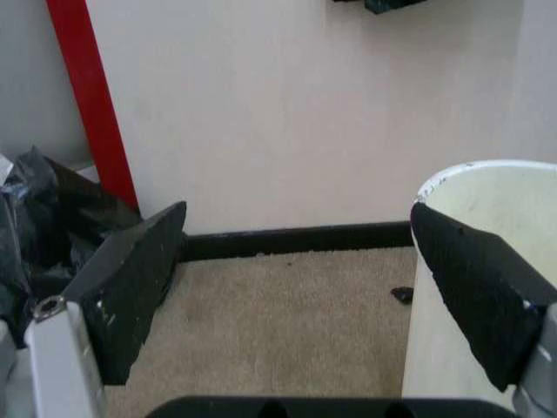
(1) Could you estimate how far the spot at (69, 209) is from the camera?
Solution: approx. 0.481m
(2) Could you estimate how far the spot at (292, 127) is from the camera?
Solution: approx. 0.565m
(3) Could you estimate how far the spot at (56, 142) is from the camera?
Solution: approx. 0.777m
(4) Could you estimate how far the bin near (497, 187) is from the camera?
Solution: approx. 0.335m
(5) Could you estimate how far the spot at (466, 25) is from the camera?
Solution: approx. 0.495m
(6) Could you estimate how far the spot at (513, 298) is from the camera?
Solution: approx. 0.076m
